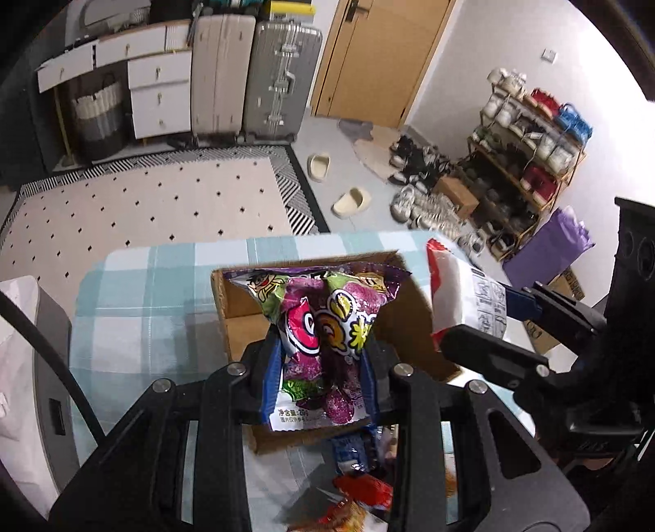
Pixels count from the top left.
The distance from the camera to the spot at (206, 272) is 16.6 in.
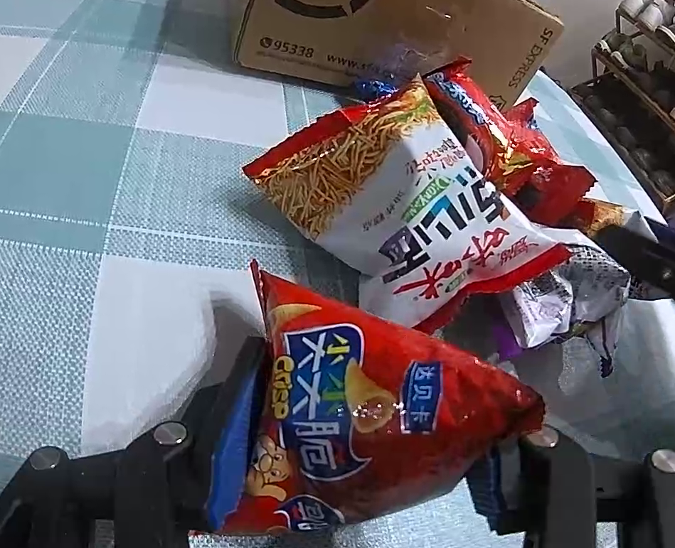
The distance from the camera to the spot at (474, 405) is 3.5 in.
